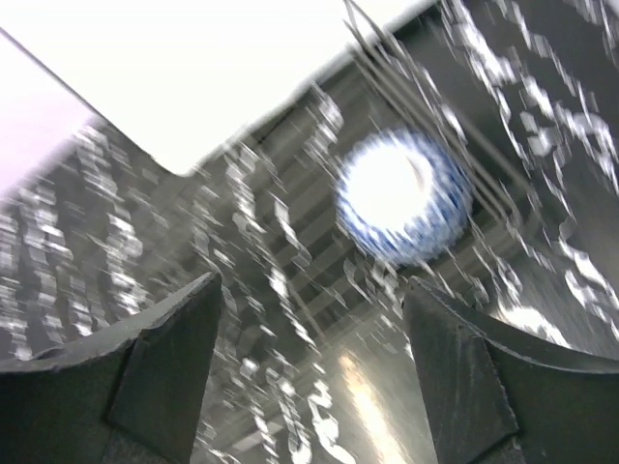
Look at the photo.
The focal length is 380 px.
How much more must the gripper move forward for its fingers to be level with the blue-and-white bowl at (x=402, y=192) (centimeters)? Approx. 13.2 cm
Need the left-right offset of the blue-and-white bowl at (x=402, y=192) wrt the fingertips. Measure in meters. Right: 0.071 m
